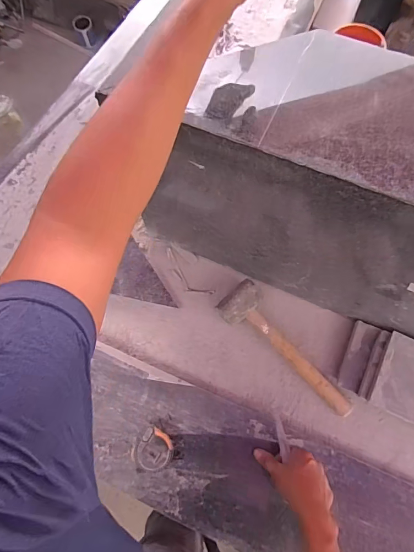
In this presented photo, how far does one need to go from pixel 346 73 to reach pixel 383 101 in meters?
0.060

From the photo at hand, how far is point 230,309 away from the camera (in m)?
0.735

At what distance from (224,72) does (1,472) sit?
0.478 metres

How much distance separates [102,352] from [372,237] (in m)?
0.549

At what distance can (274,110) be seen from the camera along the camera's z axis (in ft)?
1.425

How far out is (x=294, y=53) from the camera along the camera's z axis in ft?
1.537

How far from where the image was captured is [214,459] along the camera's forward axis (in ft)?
2.178

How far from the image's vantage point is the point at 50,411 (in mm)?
198

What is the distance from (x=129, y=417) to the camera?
688 millimetres

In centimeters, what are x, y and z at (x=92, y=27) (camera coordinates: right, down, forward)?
(-71.2, -154.5, 218.2)

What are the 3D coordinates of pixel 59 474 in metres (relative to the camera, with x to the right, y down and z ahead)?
(-0.085, 0.114, 0.201)

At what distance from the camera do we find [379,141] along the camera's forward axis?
16.33 inches

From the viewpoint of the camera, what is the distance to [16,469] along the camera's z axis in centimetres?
17.3

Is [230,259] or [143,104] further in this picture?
[230,259]

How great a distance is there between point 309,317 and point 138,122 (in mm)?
636

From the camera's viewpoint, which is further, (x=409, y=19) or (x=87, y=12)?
(x=87, y=12)

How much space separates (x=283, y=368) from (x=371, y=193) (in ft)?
1.466

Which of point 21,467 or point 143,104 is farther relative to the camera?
point 143,104

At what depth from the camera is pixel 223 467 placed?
660 millimetres

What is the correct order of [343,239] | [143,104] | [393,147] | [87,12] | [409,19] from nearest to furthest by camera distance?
1. [143,104]
2. [393,147]
3. [343,239]
4. [409,19]
5. [87,12]

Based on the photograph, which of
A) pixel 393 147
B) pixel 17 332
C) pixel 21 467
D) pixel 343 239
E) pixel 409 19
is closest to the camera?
pixel 21 467

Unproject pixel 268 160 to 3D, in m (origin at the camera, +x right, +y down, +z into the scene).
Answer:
(0.074, -0.140, 0.422)

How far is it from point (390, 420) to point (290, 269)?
378mm
